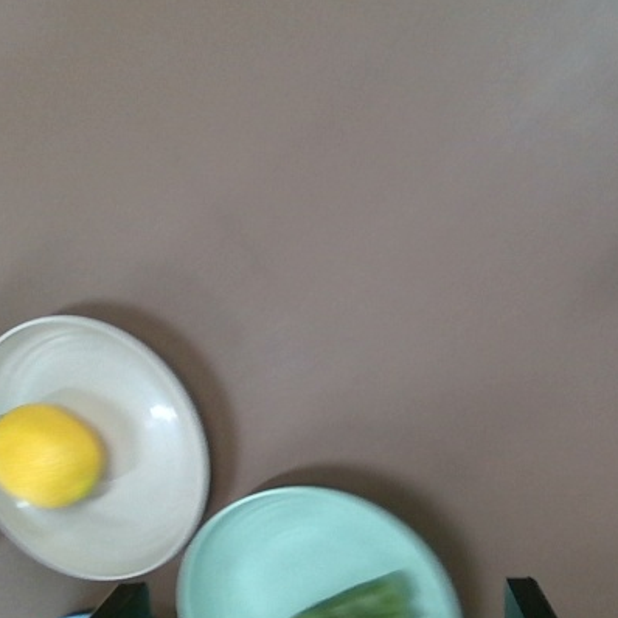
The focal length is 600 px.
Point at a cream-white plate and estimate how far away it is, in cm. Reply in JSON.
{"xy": [76, 364], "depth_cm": 41.8}
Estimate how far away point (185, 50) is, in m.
0.364
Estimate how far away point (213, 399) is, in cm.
40.6
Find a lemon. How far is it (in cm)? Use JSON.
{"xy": [45, 457], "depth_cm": 40.3}
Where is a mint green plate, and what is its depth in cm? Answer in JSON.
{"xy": [283, 550], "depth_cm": 40.6}
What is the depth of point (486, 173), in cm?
34.4
